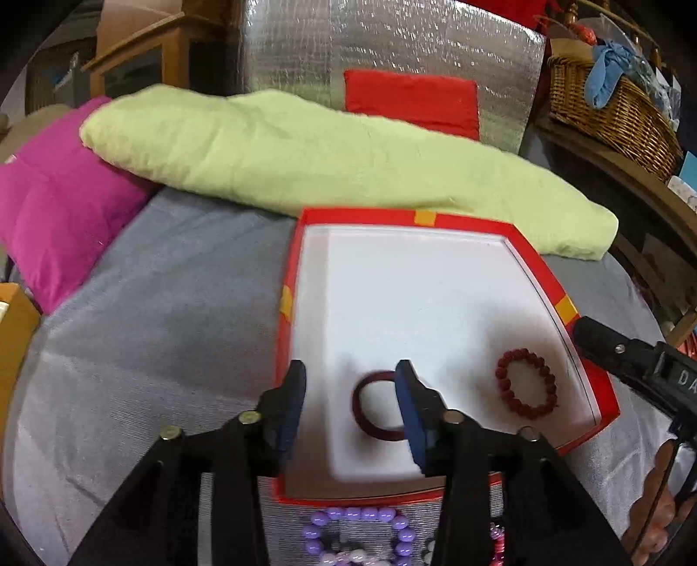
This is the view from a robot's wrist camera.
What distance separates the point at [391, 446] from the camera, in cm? 13.9 cm
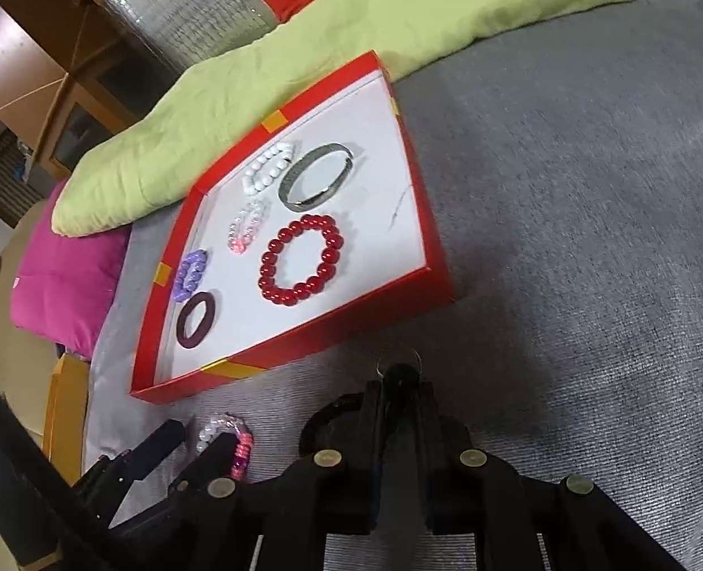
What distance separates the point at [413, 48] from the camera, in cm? 26.3 cm
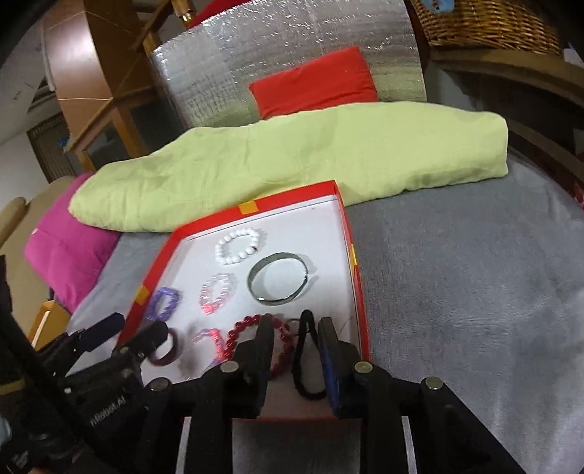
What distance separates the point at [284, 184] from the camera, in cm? 32.7 cm
